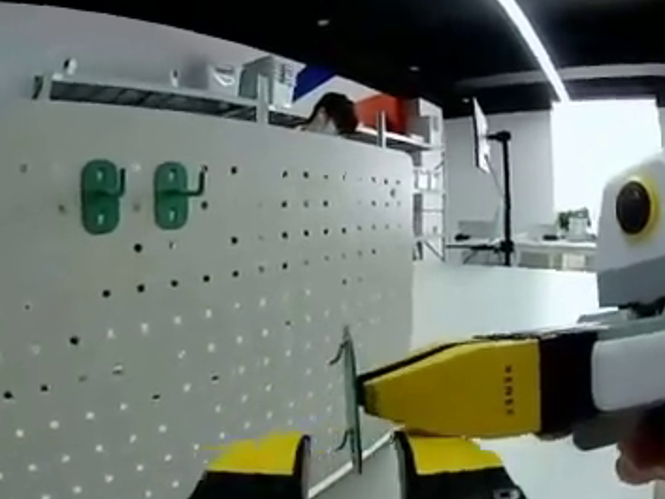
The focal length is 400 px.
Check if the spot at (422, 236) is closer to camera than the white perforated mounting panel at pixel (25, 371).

no

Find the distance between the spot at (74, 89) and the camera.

1.77 metres, roughly.

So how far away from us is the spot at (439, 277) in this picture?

1.67 metres.

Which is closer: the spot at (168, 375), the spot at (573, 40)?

Pretty sure it's the spot at (168, 375).

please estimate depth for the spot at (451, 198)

Depth: 5.18 metres.

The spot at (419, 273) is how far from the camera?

Somewhere near 1.80 metres.

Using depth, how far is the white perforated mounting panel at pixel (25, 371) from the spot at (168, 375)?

I'd say 0.10 metres.

